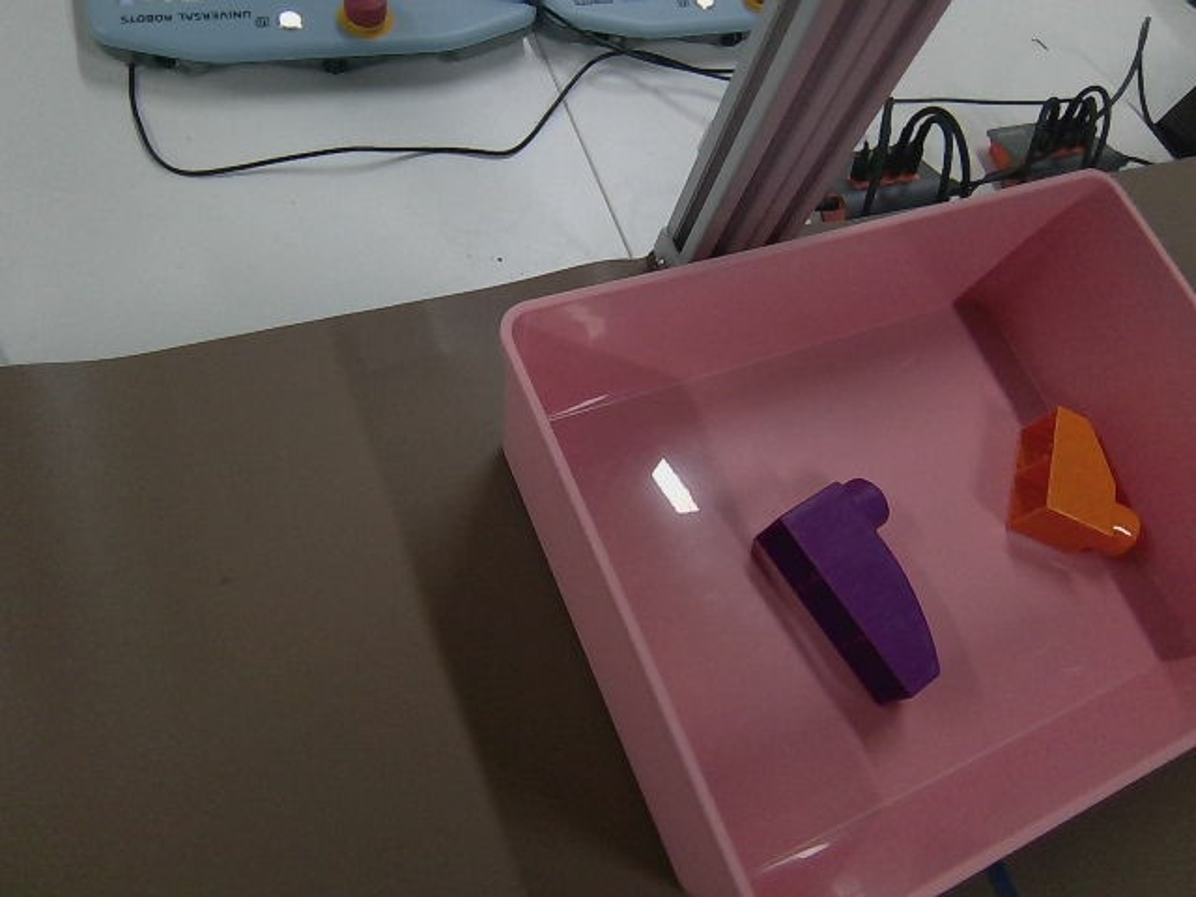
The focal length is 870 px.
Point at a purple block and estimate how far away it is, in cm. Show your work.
Position in the image: (825, 546)
Opposite edges: (805, 500), (937, 674)
Apparent size = sqrt((937 - 805)^2 + (674 - 500)^2) = 218 px
Physical size: about 9.4 cm
Distance = focal length * physical size / apparent size = 870 * 9.4 / 218 = 37.5 cm
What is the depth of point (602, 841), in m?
0.351
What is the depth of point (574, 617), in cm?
37.3
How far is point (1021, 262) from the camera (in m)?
0.476
